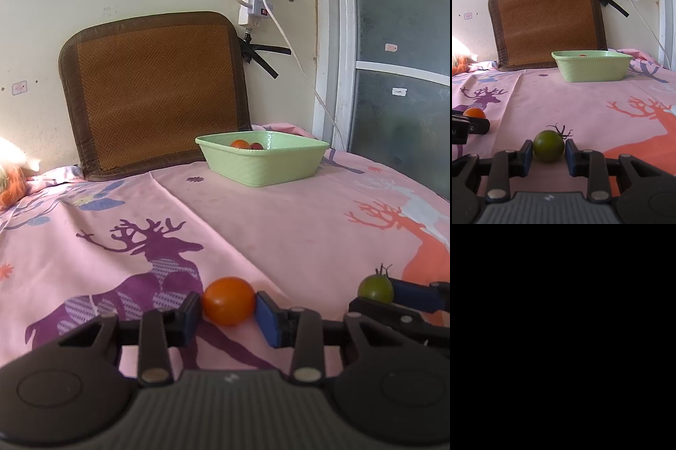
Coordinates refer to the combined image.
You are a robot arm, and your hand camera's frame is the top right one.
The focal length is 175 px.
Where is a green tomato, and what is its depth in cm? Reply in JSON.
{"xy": [548, 145], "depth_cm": 13.2}
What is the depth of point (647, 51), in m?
0.602
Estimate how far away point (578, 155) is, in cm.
10.0
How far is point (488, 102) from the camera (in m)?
0.278
